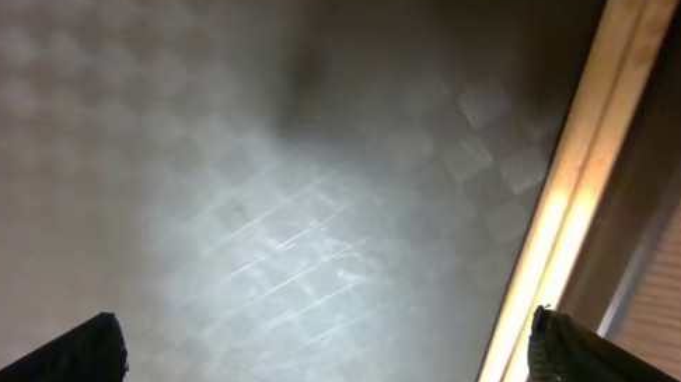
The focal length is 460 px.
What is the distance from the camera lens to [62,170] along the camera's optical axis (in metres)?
0.162

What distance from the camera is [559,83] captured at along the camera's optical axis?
13.4cm

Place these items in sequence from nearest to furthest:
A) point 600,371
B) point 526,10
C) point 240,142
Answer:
point 600,371 < point 526,10 < point 240,142

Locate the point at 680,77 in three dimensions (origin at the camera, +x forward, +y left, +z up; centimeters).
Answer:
(12.9, -9.4, 3.1)

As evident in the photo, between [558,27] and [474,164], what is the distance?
0.045 m

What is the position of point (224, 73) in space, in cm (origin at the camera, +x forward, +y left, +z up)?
(14.4, 3.7, 3.8)

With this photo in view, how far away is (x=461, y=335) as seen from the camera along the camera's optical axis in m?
0.165

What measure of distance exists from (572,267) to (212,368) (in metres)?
0.140

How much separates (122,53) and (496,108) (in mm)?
121

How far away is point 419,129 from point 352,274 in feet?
0.185

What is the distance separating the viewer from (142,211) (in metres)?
0.164

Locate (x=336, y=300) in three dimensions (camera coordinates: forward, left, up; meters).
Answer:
(0.166, 0.002, -0.040)

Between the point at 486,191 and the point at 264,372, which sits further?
the point at 264,372

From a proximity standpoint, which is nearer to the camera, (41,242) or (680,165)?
(680,165)

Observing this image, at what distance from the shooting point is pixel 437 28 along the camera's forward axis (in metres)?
0.133

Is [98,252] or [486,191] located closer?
[486,191]

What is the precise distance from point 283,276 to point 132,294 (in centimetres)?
6.4

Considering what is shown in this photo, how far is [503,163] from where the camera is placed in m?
0.143

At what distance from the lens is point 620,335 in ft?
0.519

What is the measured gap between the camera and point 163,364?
0.186 meters

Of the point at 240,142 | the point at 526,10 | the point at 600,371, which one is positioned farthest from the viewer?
the point at 240,142

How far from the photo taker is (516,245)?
0.151 metres

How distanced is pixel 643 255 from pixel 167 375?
0.183m
